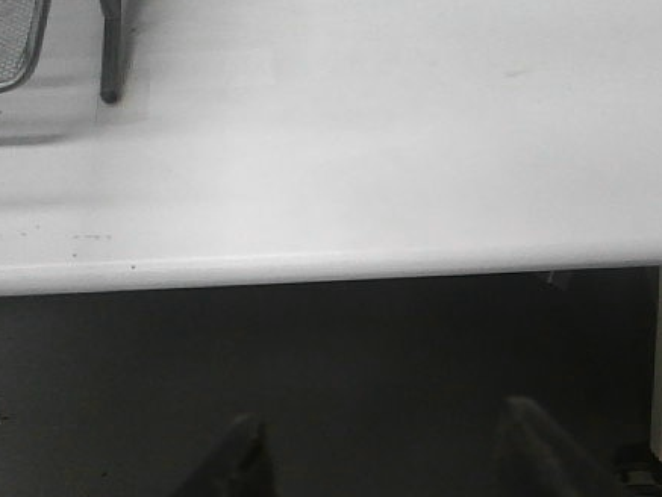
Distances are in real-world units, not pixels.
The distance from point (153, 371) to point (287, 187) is 79.8 centimetres.
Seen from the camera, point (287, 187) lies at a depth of 42.6 centimetres.
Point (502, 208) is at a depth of 41.2 centimetres.
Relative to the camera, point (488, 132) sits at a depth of 43.7 centimetres.
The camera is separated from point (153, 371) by 115.3 centimetres.
